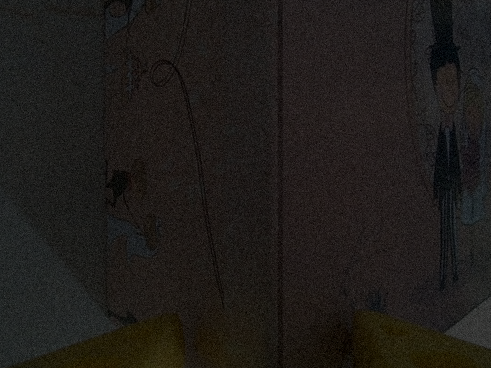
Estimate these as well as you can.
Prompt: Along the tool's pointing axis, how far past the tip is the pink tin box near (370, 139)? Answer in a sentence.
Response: It's 2.4 cm.

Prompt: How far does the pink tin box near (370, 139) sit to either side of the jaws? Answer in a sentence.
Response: It's 2.8 cm right.

